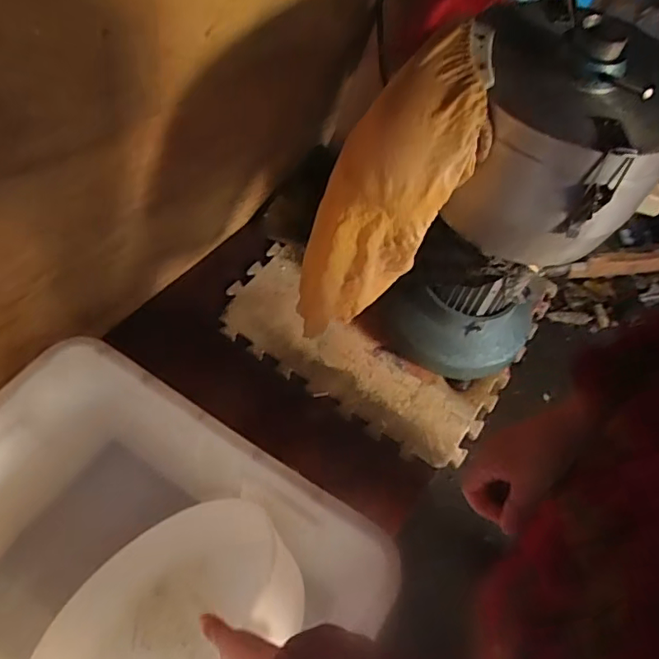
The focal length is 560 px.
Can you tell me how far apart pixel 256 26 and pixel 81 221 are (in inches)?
14.30

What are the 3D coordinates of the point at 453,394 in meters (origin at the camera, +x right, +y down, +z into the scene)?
(0.234, 0.122, 1.056)

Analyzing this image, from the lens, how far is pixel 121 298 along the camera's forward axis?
1.035 metres

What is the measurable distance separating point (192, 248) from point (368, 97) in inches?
18.99

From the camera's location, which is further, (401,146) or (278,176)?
(278,176)

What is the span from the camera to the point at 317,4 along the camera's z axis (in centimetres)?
84.1

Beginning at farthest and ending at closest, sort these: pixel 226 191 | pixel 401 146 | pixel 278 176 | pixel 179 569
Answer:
pixel 278 176 > pixel 226 191 > pixel 179 569 > pixel 401 146

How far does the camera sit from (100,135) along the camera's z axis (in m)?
0.696

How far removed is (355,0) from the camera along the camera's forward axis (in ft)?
3.021

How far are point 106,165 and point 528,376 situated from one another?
113.5 cm

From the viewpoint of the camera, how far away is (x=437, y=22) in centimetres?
92.2

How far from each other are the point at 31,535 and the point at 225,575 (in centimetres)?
31.5

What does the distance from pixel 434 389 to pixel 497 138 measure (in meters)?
0.516

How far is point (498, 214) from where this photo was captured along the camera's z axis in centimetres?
72.9

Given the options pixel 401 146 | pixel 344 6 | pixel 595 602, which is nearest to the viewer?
pixel 595 602

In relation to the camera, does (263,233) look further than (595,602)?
Yes

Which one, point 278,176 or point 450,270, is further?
point 278,176

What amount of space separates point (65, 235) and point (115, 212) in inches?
3.19

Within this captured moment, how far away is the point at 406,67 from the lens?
659 mm

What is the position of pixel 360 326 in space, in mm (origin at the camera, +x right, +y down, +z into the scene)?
(59, -5, 1064)

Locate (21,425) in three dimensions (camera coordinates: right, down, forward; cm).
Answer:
(-41.3, 12.9, 75.1)

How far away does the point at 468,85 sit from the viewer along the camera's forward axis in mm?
647

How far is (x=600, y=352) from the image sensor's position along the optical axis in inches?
58.58
